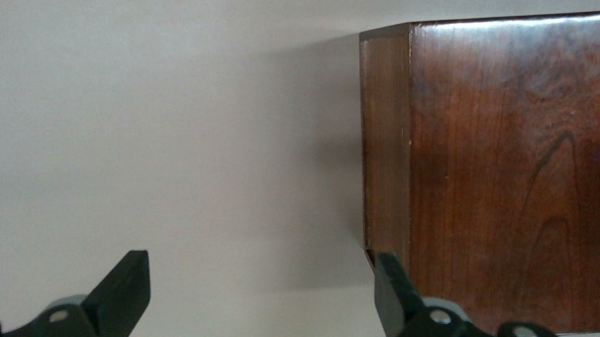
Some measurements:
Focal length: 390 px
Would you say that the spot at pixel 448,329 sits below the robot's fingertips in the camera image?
yes
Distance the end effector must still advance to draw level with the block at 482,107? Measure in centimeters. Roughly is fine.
21 centimeters
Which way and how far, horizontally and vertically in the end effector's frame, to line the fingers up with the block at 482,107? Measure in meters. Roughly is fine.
0.20 meters to the right; 0.06 meters up
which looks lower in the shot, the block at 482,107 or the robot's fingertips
the robot's fingertips
